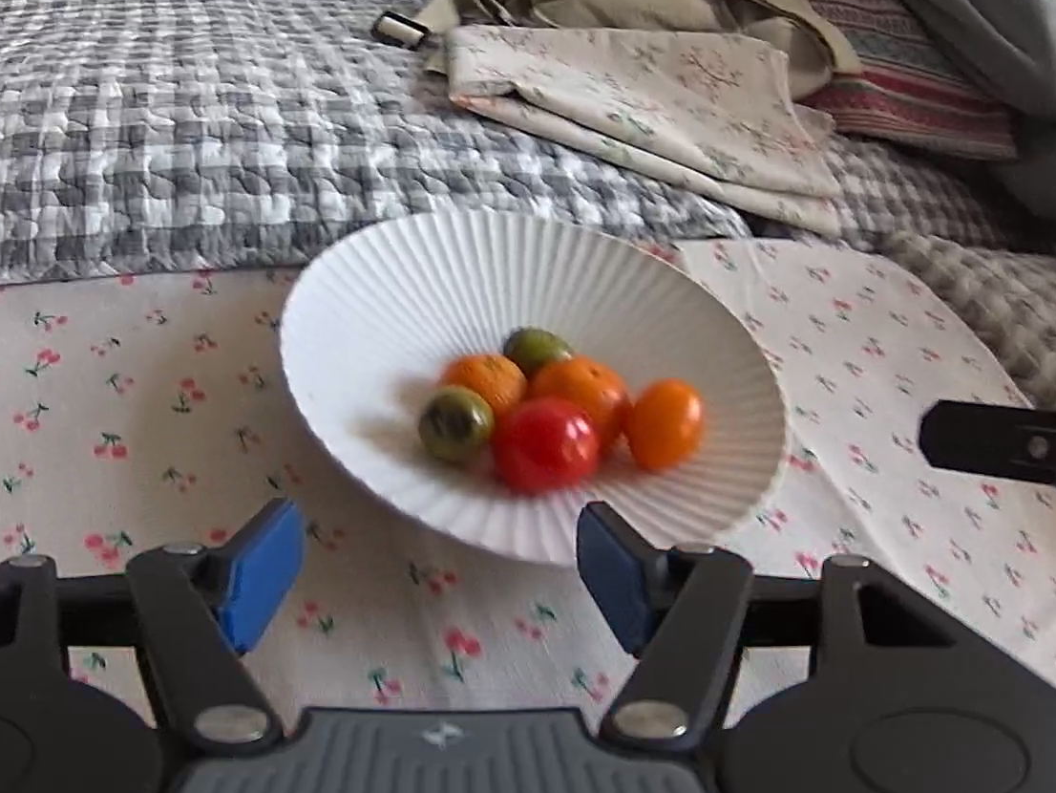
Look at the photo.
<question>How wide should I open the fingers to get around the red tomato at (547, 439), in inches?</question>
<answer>Best guess: 1.5 in.</answer>
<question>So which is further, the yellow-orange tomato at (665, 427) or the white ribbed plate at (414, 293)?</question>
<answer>That would be the white ribbed plate.</answer>
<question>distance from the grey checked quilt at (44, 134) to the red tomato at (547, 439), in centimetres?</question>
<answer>It comes to 31.0 cm.</answer>
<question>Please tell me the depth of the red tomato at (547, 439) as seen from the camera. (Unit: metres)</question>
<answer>The red tomato at (547, 439) sits about 0.242 m away.</answer>
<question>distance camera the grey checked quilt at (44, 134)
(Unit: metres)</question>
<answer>0.337 m.</answer>
